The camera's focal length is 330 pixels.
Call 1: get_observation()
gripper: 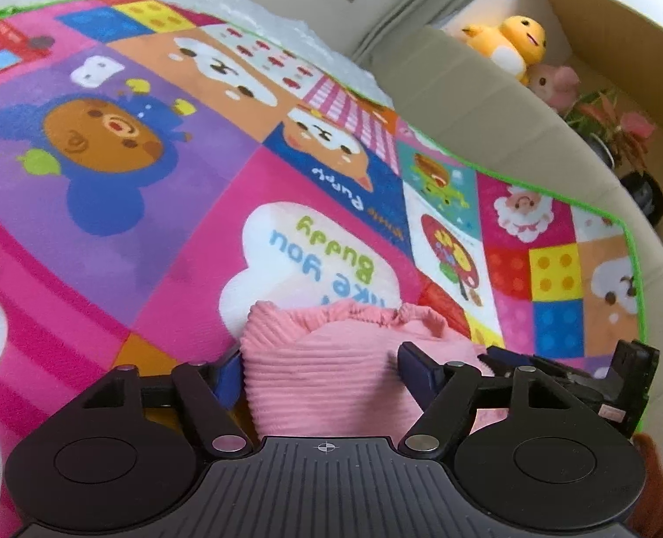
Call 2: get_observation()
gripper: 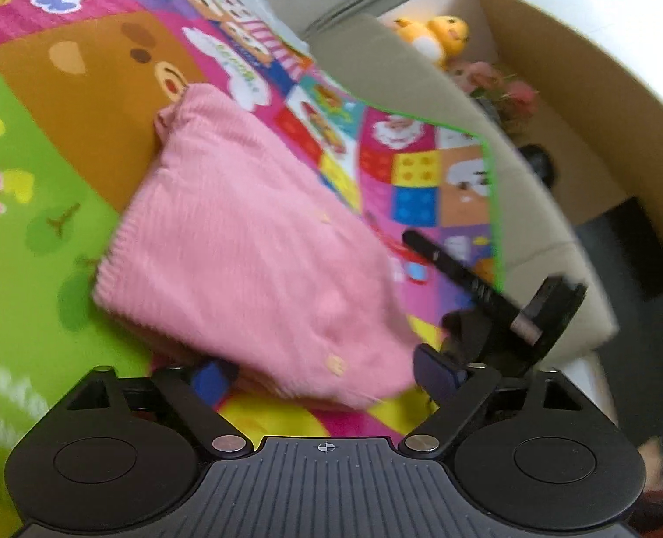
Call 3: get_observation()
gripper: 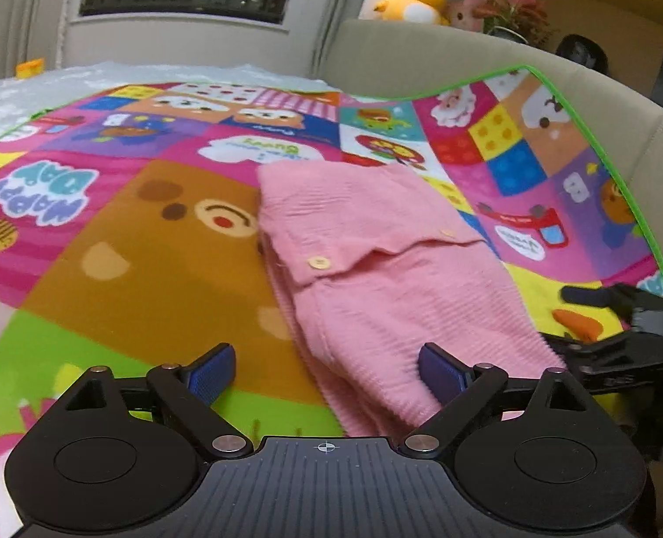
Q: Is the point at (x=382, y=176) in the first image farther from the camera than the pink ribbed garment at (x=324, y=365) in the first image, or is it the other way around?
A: The point at (x=382, y=176) in the first image.
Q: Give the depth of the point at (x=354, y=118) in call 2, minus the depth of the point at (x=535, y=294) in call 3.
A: 0.448 m.
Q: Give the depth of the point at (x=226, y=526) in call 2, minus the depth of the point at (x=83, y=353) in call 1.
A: -0.053 m.
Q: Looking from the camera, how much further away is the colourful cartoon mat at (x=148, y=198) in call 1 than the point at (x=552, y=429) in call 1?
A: 0.094 m.
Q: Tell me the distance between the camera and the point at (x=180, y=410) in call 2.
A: 0.069 m.
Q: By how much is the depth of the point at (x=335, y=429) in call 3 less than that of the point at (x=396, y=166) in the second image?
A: 0.546 m.
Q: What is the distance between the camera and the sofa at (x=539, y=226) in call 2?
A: 0.497 m.
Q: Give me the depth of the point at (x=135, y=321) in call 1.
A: 0.111 m.
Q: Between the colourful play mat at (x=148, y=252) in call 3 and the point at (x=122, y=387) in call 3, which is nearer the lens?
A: The point at (x=122, y=387) in call 3.
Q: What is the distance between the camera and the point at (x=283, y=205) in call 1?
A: 0.231 m.
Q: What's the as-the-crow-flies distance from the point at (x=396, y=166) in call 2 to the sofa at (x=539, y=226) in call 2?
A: 0.331 m.
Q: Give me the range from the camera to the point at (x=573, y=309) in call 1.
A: 0.426 m.
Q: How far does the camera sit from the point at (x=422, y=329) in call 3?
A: 0.157 m.
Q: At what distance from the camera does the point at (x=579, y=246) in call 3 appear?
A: 0.389 m.
